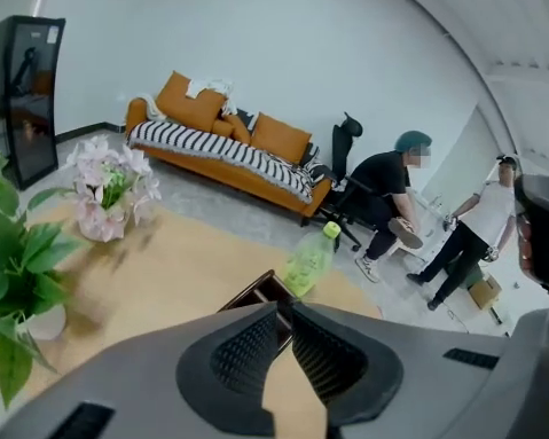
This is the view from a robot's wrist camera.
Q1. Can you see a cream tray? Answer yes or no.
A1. No.

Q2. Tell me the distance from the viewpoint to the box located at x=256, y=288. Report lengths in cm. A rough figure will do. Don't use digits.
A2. Twenty-six centimetres.

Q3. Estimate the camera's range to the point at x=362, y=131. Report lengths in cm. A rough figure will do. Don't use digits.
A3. One hundred fifty-four centimetres.

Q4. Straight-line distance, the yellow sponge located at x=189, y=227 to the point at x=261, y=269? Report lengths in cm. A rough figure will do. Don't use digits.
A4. Can't see any yellow sponge.

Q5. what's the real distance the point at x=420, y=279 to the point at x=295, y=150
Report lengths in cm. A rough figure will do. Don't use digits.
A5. Two hundred fourteen centimetres.

